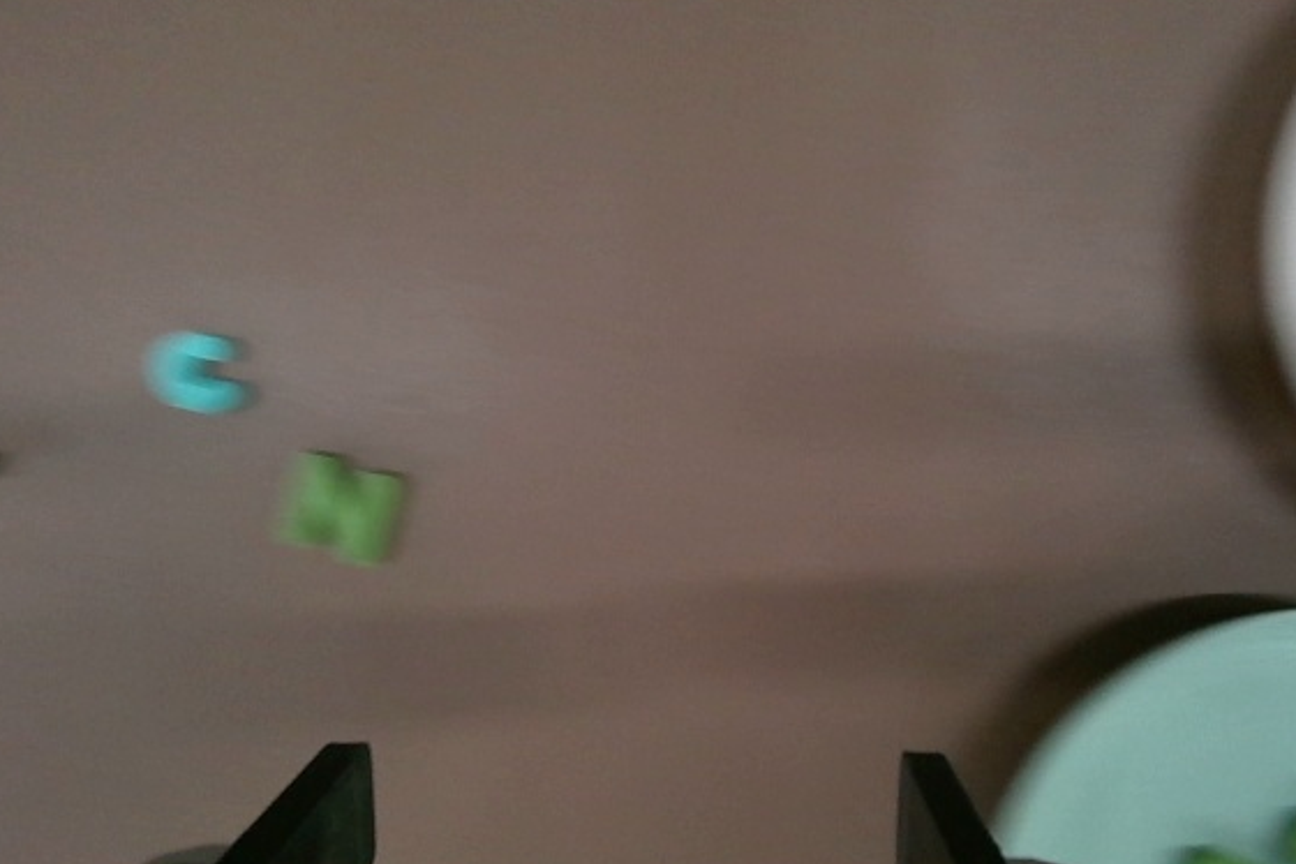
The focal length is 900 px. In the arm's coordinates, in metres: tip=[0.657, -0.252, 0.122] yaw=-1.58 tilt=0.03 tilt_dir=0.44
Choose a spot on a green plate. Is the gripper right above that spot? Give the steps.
Green plate: pixel (1244, 724)
Spot straight below the gripper: (667, 626)
Gap right in the picture ≈ 0.182 m
Gap up in the picture ≈ -0.032 m
Picture right, in the arm's axes = (cos(yaw), sin(yaw)) = (cos(-1.58), sin(-1.58)) = (-0.009, -1.000)
Picture up, in the arm's axes = (-sin(yaw), cos(yaw)) = (1.000, -0.009)
Move = gap right · picture right + gap up · picture up = 0.182 · (-0.009, -1.000) + (-0.032) · (1.000, -0.009) = (-0.034, -0.182) m
New position = tip + move = (0.657, -0.252) + (-0.034, -0.182) = (0.623, -0.434) m
Length of the move = √((-0.034)² + (-0.182)²) = 0.185 m
Lined up (within 0.02 m)? 0.185 ≥ 0.02, so no
